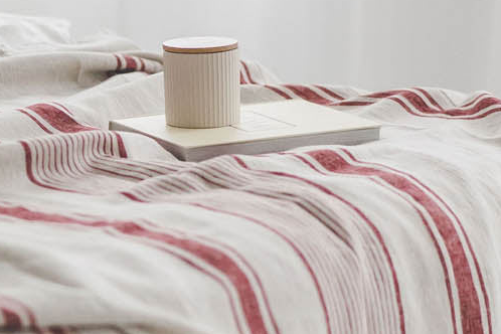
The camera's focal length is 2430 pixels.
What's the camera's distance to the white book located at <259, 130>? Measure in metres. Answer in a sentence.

The white book located at <259, 130> lies at roughly 2.714 metres from the camera.

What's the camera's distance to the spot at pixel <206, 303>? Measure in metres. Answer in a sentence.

The spot at pixel <206, 303> lies at roughly 2.217 metres from the camera.

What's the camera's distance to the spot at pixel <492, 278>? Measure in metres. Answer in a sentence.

The spot at pixel <492, 278> lies at roughly 2.501 metres from the camera.

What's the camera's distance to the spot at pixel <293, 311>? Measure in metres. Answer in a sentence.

The spot at pixel <293, 311> lies at roughly 2.292 metres from the camera.

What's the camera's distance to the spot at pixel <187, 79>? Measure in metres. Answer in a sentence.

The spot at pixel <187, 79> lies at roughly 2.701 metres from the camera.

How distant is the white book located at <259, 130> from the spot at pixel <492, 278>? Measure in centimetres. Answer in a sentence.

Measured in 3D, the distance from the spot at pixel <492, 278> to the white book located at <259, 130> is 34.2 centimetres.

